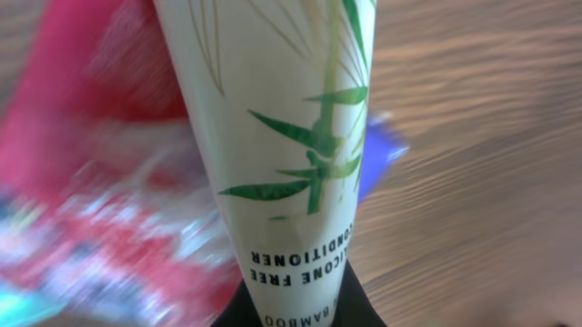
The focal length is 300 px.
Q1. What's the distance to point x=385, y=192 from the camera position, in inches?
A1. Somewhere near 8.0 inches.

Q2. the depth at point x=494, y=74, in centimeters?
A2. Somewhere near 18.9 centimeters.

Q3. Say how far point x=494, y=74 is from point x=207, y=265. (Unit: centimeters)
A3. Estimated: 22.0 centimeters.

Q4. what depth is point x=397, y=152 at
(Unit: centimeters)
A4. Looks like 19.2 centimeters.

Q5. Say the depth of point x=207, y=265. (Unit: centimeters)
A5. The depth is 18.2 centimeters.

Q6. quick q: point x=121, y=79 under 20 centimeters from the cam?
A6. Yes.

